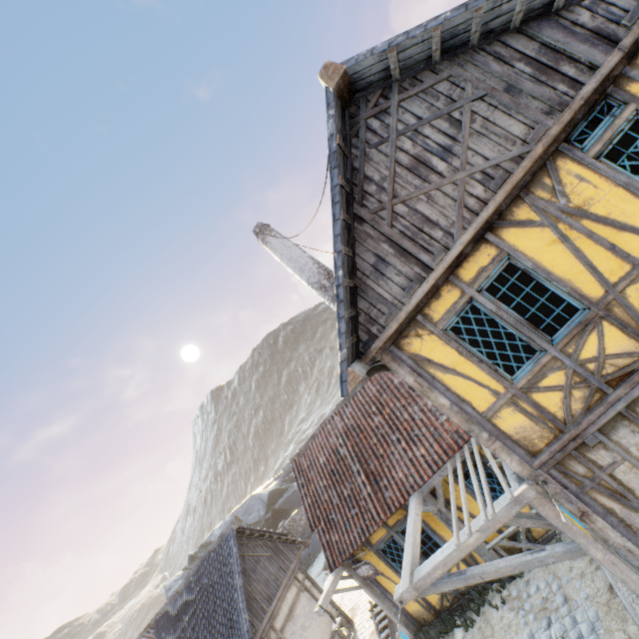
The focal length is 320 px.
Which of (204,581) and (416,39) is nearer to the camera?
(416,39)

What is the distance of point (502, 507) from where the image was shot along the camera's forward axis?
5.09 metres

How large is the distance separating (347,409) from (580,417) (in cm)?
716

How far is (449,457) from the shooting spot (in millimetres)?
7836

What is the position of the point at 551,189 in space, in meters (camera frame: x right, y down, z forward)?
(3.27, -1.83, 4.50)

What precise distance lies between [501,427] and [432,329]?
1.83m

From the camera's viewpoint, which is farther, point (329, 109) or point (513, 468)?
point (513, 468)

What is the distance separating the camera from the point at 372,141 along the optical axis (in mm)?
4992

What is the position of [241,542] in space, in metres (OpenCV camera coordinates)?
(-3.07, 8.75, 12.53)

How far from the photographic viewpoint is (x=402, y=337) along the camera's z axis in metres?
5.36

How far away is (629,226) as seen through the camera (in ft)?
13.9

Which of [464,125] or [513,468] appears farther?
[513,468]

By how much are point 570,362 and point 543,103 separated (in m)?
3.56

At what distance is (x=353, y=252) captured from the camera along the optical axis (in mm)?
5211

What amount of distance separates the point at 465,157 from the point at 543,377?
3413 mm

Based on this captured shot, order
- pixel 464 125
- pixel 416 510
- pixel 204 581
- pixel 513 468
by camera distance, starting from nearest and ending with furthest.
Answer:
pixel 464 125 → pixel 513 468 → pixel 416 510 → pixel 204 581

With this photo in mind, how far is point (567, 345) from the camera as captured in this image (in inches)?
181

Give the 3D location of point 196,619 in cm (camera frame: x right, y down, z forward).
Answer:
(-470, 1144, 1218)

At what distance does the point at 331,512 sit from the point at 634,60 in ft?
38.2

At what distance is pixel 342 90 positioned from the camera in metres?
4.65

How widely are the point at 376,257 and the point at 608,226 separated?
3.11 metres

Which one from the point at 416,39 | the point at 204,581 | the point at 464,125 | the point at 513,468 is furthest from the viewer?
the point at 204,581

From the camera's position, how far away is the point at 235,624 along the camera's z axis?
10.5m
